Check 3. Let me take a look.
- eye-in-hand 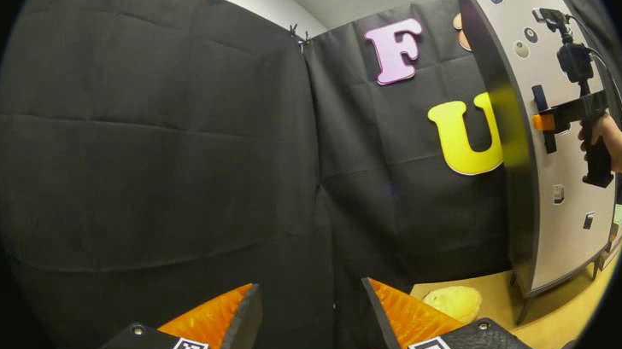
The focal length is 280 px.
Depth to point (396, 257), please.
1095 millimetres or so.
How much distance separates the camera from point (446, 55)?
Roughly 971 millimetres from the viewpoint.
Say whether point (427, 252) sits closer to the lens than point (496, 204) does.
Nope.
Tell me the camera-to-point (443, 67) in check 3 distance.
982 millimetres, roughly.
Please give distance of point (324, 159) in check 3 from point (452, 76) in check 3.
The distance is about 712 millimetres.
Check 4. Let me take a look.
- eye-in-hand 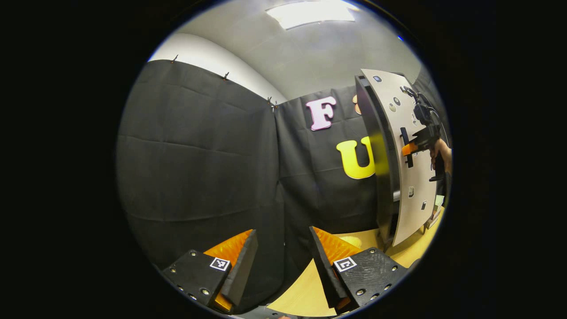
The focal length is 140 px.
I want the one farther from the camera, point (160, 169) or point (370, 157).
Point (370, 157) sits farther back.
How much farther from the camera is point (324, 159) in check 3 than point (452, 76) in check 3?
Close to 277 millimetres.
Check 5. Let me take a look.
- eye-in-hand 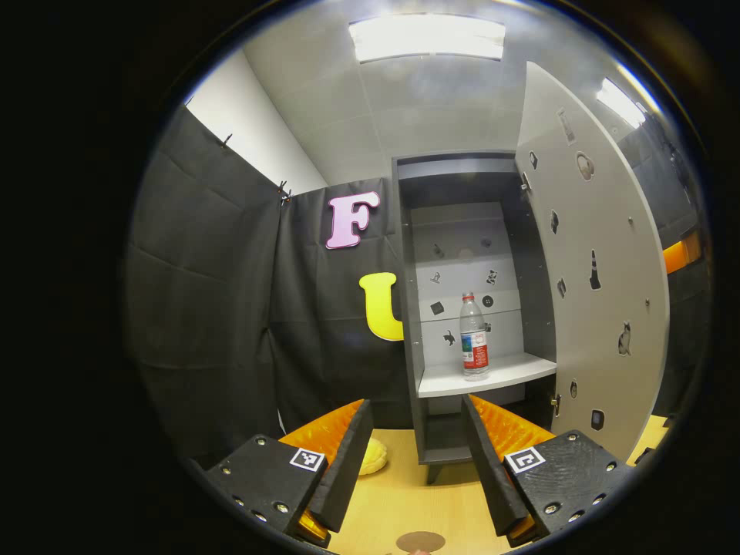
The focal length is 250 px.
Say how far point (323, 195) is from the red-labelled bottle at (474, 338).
Just about 1206 millimetres.
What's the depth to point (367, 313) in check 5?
It's 1023 millimetres away.
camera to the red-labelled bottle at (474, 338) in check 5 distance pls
Its depth is about 536 millimetres.
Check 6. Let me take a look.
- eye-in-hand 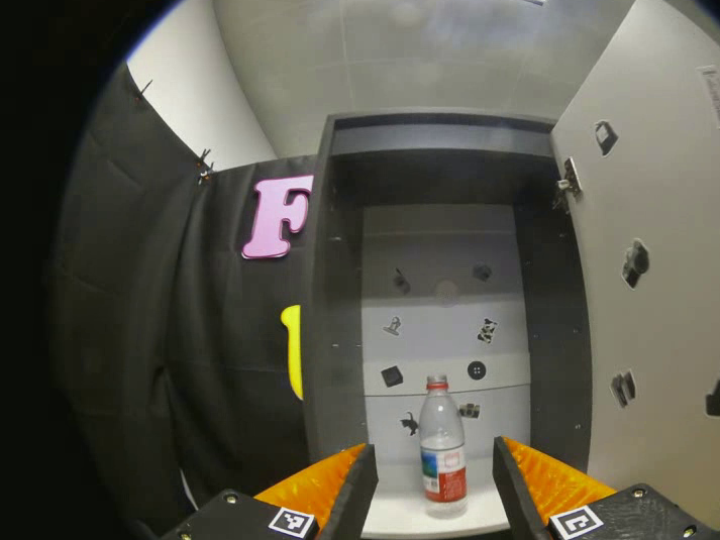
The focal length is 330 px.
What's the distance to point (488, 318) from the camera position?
It's about 650 millimetres away.
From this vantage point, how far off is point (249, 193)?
Estimated at 1077 millimetres.
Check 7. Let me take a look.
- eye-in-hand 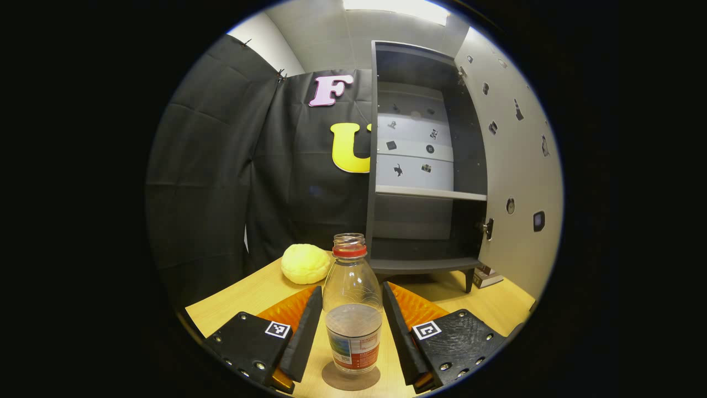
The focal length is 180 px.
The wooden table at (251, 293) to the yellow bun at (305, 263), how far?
208 millimetres
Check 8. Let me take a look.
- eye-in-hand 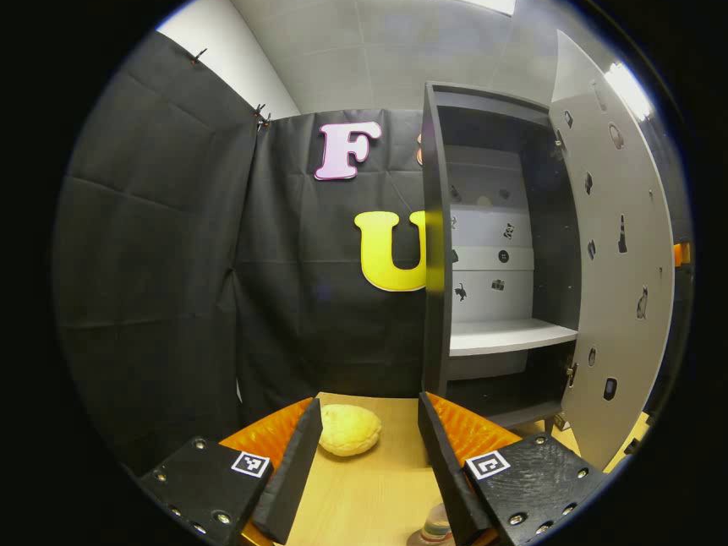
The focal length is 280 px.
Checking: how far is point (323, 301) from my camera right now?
That's 972 millimetres.
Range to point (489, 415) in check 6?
I'd say 585 millimetres.
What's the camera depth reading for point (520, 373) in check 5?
It's roughly 466 millimetres from the lens.
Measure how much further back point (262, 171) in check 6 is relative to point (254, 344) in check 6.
Approximately 287 millimetres.
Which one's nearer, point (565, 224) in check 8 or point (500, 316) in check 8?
point (565, 224) in check 8
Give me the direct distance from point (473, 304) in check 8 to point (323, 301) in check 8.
It comes to 522 millimetres.
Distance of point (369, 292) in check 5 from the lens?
I'd estimate 1049 millimetres.
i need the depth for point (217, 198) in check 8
972 millimetres, roughly.
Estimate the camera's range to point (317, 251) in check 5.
Point (317, 251) in check 5 sits about 1216 millimetres away.
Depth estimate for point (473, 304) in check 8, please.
I'd estimate 791 millimetres.
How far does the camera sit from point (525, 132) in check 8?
Close to 583 millimetres.
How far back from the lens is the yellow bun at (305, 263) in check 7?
Estimated at 494 millimetres.
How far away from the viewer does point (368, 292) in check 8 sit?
Around 946 millimetres.
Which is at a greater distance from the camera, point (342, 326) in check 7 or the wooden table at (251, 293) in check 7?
It would be the wooden table at (251, 293) in check 7.
